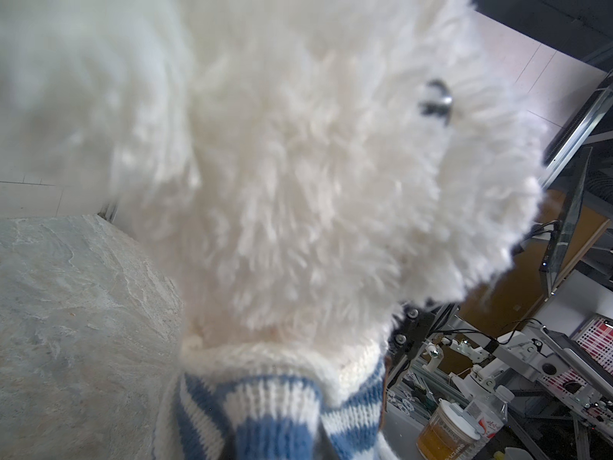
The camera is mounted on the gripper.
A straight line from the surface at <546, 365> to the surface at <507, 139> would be 828 mm long.
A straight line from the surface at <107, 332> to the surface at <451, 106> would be 569 mm long.
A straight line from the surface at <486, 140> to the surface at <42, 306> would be 612 mm long.
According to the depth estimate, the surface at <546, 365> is 653 mm from the camera.
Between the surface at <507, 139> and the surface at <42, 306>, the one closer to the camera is the surface at <507, 139>.
